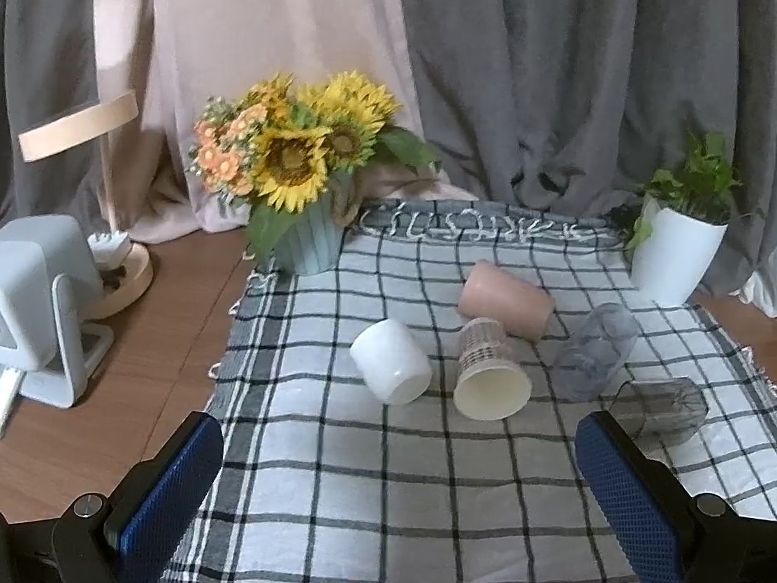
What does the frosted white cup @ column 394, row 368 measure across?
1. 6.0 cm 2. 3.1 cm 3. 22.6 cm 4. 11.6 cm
1.
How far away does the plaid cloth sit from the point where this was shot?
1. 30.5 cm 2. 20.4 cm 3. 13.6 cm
1.
